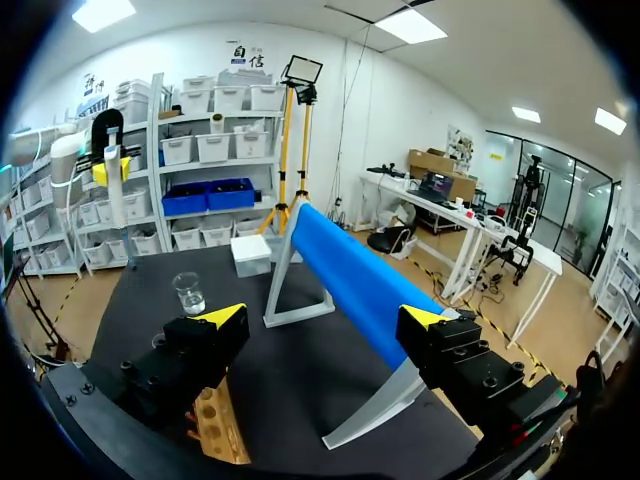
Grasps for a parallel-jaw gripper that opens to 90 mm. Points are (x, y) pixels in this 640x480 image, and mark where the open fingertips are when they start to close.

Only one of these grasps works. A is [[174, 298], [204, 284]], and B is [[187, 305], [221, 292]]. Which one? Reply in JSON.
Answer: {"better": "A", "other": "slips"}

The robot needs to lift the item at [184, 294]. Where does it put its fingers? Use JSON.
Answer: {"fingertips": [[172, 295], [205, 284]]}

